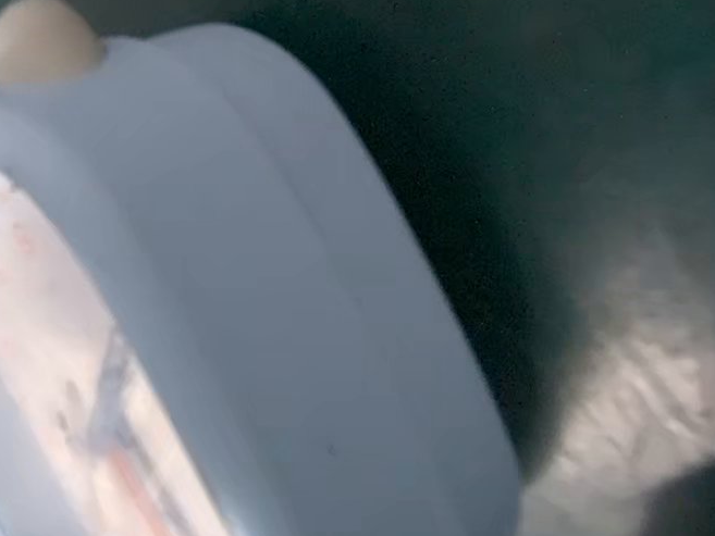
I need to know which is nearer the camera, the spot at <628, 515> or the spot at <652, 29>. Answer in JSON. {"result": "spot at <652, 29>"}
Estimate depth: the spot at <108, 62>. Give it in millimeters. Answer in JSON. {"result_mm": 81}
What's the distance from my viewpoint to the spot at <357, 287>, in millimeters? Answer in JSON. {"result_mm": 84}
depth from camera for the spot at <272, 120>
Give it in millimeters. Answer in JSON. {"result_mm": 84}
